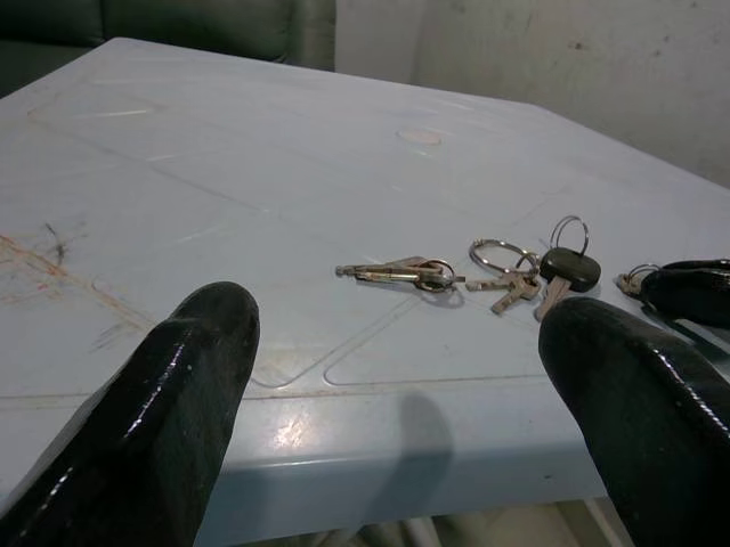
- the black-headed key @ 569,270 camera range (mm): 281
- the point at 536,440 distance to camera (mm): 180
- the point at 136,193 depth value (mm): 291
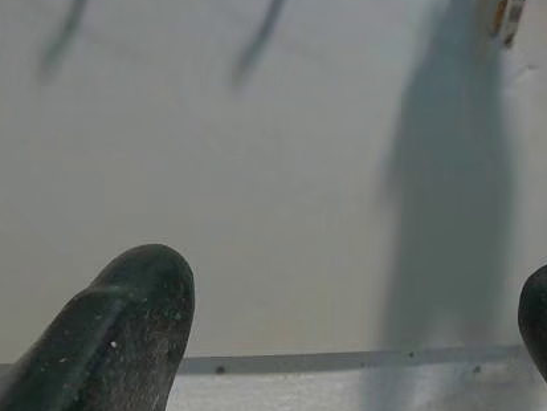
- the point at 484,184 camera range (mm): 213
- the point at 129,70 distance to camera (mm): 195
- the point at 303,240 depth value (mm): 217
